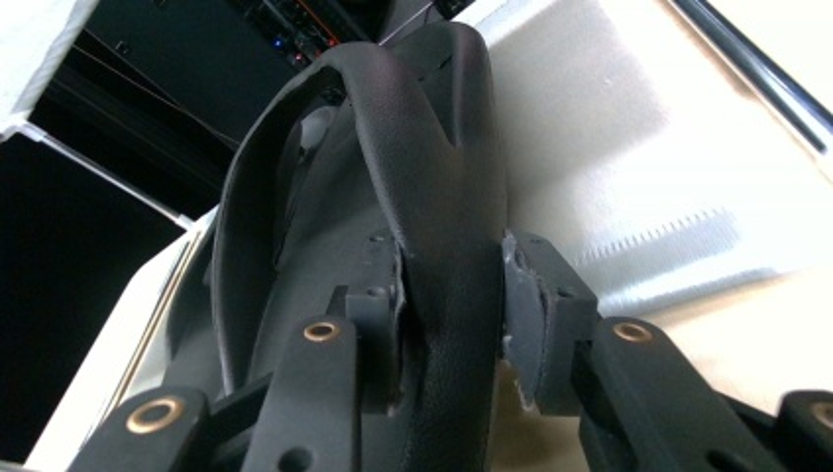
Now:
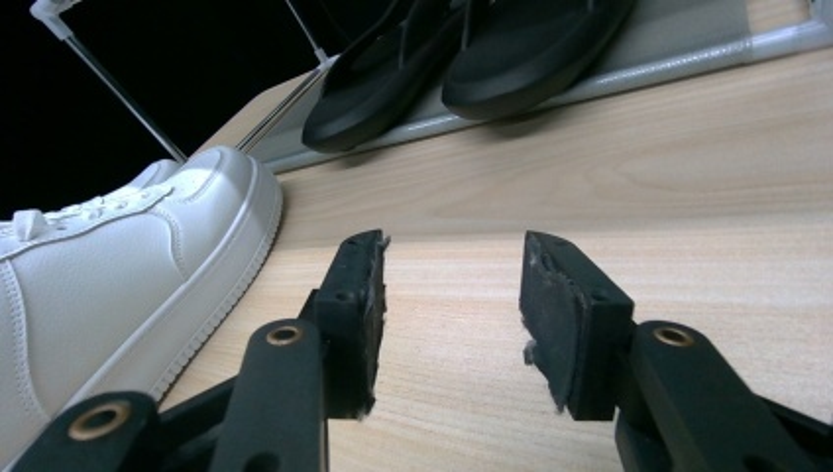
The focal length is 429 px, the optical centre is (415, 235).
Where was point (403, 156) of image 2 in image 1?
hidden
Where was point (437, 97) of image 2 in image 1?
hidden
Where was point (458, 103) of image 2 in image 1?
hidden
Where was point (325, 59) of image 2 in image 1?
[190, 225]
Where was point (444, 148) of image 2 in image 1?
hidden
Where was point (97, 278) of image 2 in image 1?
out of view
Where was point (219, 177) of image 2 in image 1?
out of view
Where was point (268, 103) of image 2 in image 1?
[142, 293]
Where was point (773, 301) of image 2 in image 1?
out of view
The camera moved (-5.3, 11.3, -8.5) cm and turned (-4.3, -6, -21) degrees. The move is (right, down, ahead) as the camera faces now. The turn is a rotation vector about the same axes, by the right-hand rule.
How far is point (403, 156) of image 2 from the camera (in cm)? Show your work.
Match in image 1: hidden, so can't triangulate
Estimated depth ≈ 28.5 cm
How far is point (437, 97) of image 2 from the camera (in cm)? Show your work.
Match in image 1: hidden, so can't triangulate
Estimated depth ≈ 30.7 cm
